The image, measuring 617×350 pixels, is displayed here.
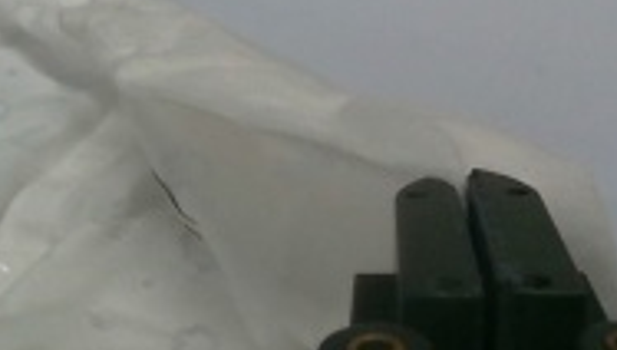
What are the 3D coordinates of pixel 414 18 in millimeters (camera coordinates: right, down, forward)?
(43, -63, 286)

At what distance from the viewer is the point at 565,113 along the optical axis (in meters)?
0.248

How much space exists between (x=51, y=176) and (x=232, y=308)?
0.081 metres

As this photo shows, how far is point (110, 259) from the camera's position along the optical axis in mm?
230

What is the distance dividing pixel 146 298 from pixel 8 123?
3.66 inches

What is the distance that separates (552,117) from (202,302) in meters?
0.135

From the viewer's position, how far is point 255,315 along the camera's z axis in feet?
0.647

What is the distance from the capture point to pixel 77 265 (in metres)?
0.229

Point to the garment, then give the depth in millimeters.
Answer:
(28,242), 237 millimeters

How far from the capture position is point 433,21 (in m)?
0.283

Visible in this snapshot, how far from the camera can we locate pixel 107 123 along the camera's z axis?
0.262m

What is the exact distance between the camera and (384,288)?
0.287 feet

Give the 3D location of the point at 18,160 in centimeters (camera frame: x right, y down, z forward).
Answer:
(-9.6, -0.5, 25.2)

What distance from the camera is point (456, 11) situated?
0.285 m

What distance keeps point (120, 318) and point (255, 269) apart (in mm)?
49
